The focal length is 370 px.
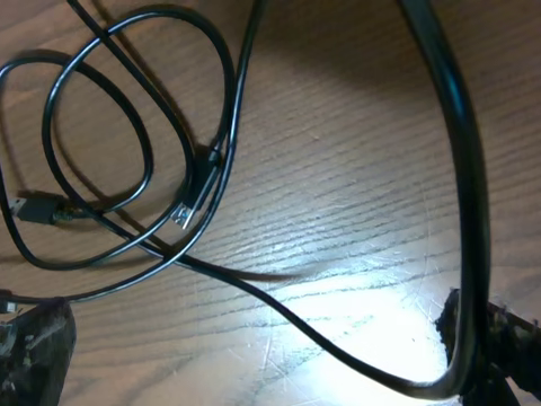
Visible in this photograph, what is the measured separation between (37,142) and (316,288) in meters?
0.18

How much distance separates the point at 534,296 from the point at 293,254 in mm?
118

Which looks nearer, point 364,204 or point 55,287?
point 364,204

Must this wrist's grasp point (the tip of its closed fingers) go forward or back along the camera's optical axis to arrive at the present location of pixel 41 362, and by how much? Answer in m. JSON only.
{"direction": "back", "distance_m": 0.017}

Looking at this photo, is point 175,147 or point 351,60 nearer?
point 351,60

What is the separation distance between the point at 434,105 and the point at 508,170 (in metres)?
0.04

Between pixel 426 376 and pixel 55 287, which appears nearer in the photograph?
pixel 426 376

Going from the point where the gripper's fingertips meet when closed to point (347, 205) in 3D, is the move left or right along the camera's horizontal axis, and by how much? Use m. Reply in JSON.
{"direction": "right", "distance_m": 0.044}

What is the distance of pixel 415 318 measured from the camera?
197 mm

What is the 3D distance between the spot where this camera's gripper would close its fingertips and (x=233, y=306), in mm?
120

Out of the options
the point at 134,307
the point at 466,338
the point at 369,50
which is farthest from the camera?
the point at 134,307

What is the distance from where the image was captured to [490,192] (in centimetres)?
17.4

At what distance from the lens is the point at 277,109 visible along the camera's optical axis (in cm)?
18.0

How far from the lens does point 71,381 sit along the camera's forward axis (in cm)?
24.7

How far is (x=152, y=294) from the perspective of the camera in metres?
0.22

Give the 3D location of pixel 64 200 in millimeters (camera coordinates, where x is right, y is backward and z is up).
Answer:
(-123, -211, 2)

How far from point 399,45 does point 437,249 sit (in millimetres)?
99

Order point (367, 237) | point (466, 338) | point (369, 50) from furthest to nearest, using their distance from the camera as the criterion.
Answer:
point (367, 237)
point (369, 50)
point (466, 338)

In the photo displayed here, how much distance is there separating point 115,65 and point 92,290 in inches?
5.36

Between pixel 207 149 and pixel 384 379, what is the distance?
160 mm

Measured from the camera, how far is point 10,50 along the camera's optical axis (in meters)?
0.19

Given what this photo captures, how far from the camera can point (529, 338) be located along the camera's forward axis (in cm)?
7.1

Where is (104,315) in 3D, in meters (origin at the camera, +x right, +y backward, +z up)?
(-0.107, -0.228, -0.072)

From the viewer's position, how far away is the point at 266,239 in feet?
0.65

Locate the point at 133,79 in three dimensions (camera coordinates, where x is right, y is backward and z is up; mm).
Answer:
(-71, -186, 64)

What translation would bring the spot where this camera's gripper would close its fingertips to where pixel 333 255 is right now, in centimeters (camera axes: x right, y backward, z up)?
(3.8, -10.0, 0.7)

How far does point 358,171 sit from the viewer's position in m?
0.18
